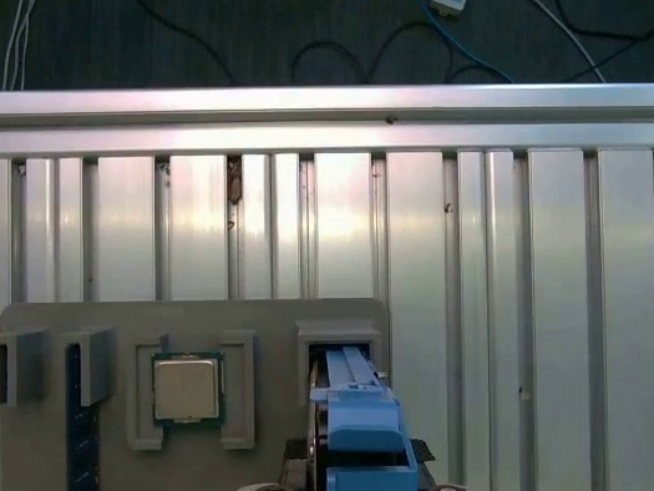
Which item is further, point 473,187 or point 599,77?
point 599,77

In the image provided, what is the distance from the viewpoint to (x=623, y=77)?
1165 mm

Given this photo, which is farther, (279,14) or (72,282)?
(279,14)

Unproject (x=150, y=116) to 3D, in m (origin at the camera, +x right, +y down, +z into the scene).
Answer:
(-0.098, -0.071, 0.276)

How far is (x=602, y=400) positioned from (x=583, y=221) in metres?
0.101

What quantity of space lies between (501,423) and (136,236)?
227 mm

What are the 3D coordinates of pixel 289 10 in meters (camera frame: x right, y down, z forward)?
(-0.086, -0.537, 1.151)

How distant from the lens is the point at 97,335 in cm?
24.7

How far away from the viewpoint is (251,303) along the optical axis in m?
0.262

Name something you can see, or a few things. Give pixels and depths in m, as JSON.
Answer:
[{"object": "grey holder", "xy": [37, 489], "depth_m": 0.252}, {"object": "disk", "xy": [360, 438], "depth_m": 0.121}, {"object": "square chip", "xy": [187, 389], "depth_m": 0.245}]

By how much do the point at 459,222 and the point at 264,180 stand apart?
0.364 feet

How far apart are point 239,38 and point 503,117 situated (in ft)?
3.258

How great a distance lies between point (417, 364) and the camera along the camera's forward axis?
26.9cm

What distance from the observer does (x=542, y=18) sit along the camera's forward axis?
3.835 feet

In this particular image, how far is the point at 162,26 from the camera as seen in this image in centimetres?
114.2

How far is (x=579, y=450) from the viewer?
268mm

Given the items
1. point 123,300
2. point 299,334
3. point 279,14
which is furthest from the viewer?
point 279,14

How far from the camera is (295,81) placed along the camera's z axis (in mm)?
1140
